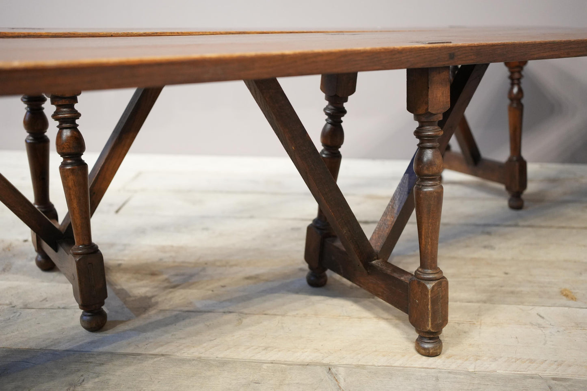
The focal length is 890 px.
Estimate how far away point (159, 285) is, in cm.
173.5
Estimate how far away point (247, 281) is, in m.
1.756
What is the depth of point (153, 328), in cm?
155.8
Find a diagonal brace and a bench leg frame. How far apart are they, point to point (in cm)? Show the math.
Diagonal brace: pixel (408, 178), depth ≈ 156.4 cm
Bench leg frame: pixel (409, 195), depth ≈ 154.8 cm
Gap across the image ≈ 3.0 cm
Depth gap = 156.4 - 154.8 = 1.6 cm
Straight-line distance = sqrt(gap across the image^2 + depth gap^2) = sqrt(3.0^2 + 1.6^2) = 3.4 cm
